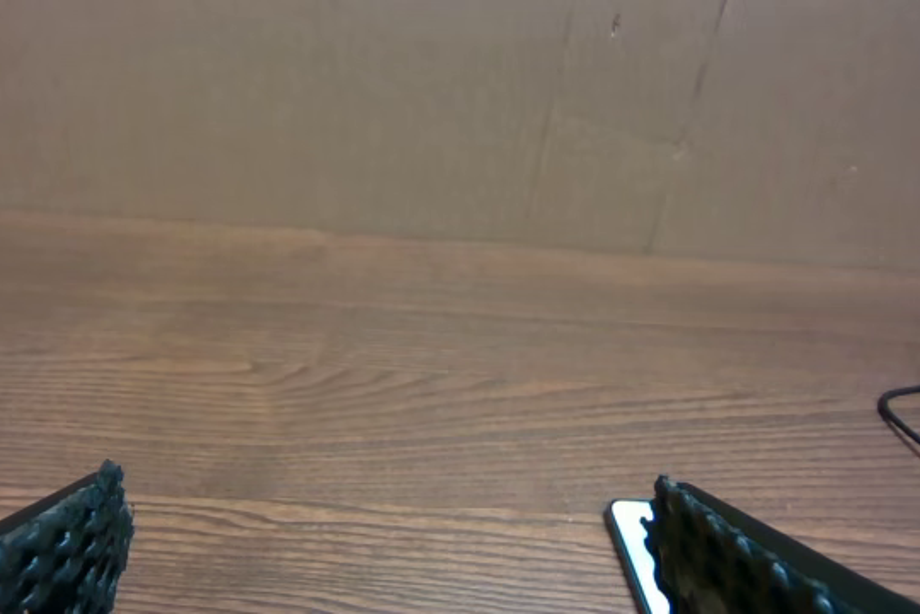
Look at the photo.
Input: Robot self-check: advance 20 cm in gripper direction; still short of the phone? (Y/N)
Output: N
Input: What two moves in the plane normal to the approach direction would put the TCP in line with the phone? In cm, please.
Output: 12.9 right; 16.1 down
